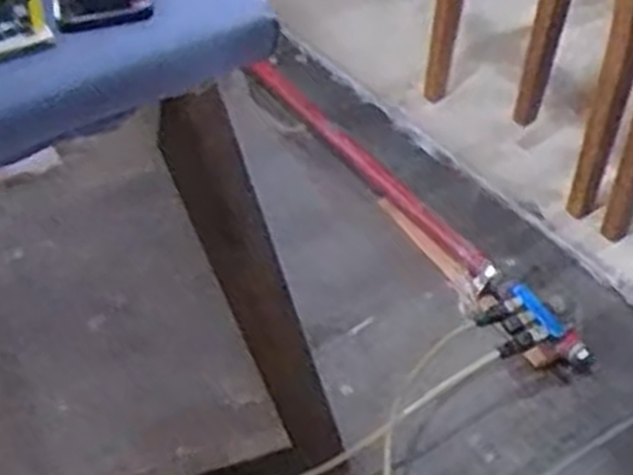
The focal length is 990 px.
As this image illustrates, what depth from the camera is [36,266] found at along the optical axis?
1.802m

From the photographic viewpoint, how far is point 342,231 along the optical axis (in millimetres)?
1757

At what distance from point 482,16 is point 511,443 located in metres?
1.075

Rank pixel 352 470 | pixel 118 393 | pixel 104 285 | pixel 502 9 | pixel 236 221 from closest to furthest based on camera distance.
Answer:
pixel 236 221
pixel 352 470
pixel 118 393
pixel 104 285
pixel 502 9

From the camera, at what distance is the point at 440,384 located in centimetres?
134.5

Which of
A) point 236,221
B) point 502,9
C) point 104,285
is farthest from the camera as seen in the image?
point 502,9

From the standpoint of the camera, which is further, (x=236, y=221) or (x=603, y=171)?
(x=603, y=171)

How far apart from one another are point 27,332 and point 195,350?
33.8 cm

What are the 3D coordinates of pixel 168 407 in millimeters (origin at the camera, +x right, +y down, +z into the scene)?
(-224, 256, 1504)

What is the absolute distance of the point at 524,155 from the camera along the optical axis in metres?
1.855

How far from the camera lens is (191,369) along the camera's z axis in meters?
1.537

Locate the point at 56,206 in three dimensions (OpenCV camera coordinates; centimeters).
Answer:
(-50.4, -5.9, 190.0)

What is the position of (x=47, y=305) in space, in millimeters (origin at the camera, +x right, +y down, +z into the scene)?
(-477, 120, 1748)

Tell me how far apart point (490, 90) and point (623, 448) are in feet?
2.762

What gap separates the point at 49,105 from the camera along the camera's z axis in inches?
29.62

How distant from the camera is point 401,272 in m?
1.641

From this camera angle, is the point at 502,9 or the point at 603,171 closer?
the point at 603,171

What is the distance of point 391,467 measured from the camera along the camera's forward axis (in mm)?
1349

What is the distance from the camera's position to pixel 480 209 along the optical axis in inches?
65.98

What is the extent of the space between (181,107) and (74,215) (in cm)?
102.9

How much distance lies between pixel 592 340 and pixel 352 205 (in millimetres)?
487

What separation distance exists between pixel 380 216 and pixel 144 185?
441 mm

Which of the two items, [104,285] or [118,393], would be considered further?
[104,285]
